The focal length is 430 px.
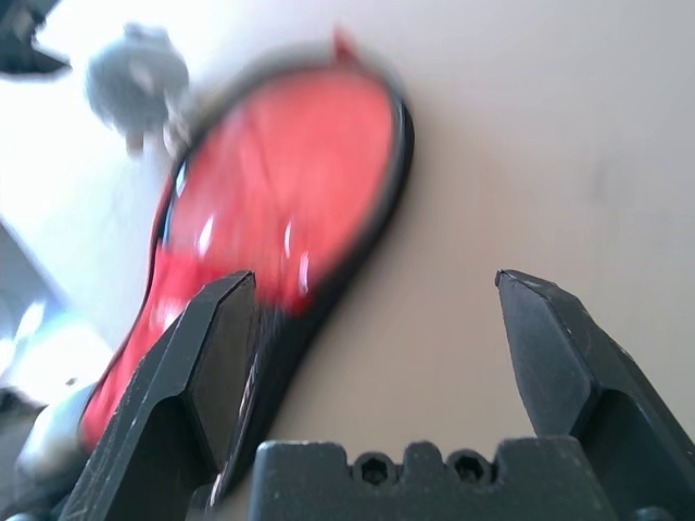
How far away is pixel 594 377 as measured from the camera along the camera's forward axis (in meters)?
0.075

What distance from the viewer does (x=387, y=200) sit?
0.236 m

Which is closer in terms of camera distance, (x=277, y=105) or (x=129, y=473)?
(x=129, y=473)

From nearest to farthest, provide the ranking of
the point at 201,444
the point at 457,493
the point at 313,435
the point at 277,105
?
the point at 457,493, the point at 201,444, the point at 313,435, the point at 277,105

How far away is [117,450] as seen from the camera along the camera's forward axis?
0.067 meters

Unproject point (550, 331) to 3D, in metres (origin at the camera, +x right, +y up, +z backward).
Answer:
(0.045, -0.015, -0.093)

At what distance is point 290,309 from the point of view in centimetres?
21.9

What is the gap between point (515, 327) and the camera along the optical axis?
11.1cm

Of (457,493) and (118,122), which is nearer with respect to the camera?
(457,493)

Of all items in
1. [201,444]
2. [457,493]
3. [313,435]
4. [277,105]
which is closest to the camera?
[457,493]

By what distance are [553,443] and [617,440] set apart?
0.075ft

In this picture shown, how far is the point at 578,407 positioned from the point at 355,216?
16.8cm

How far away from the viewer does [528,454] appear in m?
0.059

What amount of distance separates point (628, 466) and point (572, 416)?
0.011m

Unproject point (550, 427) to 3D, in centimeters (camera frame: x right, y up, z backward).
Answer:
(4.4, -3.5, -8.9)

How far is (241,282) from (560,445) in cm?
8.1

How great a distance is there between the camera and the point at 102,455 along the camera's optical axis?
0.219 feet

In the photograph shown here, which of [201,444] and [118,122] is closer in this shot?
[201,444]

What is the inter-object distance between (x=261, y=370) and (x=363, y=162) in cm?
13.1

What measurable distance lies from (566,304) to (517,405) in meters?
0.103

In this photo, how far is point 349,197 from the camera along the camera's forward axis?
243mm

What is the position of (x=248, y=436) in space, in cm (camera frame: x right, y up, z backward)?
(-4.4, -8.3, -20.0)

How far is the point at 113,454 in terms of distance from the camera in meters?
0.066
